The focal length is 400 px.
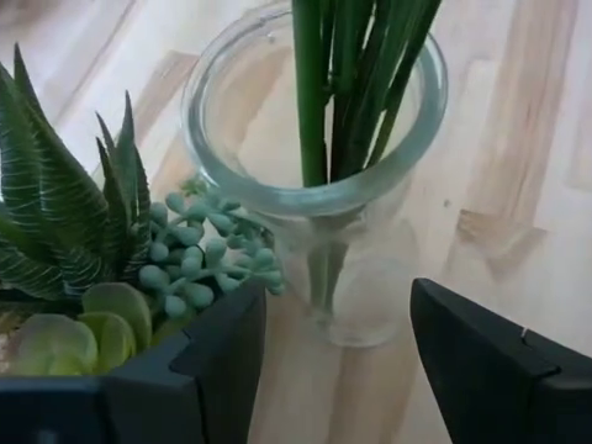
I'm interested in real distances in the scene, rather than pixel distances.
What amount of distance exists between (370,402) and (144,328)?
10.7cm

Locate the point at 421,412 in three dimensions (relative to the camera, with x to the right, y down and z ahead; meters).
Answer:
(0.055, 0.084, 0.173)

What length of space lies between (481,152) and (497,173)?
0.046ft

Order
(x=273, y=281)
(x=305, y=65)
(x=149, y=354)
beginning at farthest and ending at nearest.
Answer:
1. (x=273, y=281)
2. (x=305, y=65)
3. (x=149, y=354)

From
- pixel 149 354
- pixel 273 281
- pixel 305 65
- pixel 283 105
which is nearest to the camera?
pixel 149 354

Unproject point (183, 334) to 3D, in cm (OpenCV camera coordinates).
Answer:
(-2.0, 2.0, 7.2)

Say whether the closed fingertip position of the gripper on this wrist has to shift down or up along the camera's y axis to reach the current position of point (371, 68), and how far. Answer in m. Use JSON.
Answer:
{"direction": "up", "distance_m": 0.054}

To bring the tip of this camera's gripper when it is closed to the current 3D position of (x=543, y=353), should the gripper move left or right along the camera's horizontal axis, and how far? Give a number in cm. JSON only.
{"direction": "right", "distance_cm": 2.8}

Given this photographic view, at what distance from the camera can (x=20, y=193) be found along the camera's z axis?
125 millimetres

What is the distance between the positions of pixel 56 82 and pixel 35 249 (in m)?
0.21

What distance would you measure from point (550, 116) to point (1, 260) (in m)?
0.25

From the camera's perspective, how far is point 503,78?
0.723 ft

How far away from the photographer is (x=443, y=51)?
23.4cm

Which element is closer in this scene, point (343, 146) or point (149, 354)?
point (149, 354)

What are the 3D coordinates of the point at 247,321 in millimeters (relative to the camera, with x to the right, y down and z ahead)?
(-10, 20, 81)

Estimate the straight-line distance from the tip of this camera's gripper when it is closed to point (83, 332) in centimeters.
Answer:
8.0

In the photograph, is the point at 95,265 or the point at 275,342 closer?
the point at 95,265

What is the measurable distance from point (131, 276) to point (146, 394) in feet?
0.36

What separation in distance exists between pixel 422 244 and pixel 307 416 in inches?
3.87

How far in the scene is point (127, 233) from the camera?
14.3 centimetres

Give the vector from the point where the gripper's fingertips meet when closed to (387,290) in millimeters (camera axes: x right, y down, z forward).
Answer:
(33, 13, 85)

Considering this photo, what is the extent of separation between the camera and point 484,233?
19.4cm

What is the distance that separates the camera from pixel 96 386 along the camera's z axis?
3.5cm

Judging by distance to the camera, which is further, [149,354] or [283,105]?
[283,105]

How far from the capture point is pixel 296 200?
0.308ft

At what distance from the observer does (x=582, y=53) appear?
215 mm

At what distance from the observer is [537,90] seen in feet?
0.70
